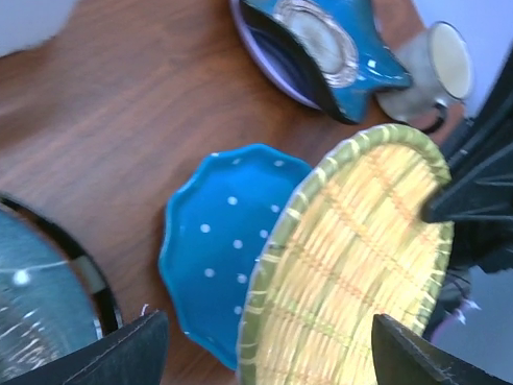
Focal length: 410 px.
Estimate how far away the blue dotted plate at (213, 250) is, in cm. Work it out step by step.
Physical size ≈ 16.8 cm
Opposite edges: (184, 332), (254, 144)
Size in pixels = √((254 − 184)² + (332 − 144)²) = 201 px
Distance from the camera = focal length × physical size ÷ size in pixels = 410 × 16.8 ÷ 201 = 34.3 cm
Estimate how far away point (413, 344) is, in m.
0.107
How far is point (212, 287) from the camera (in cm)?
33.5
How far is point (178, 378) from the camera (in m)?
0.320
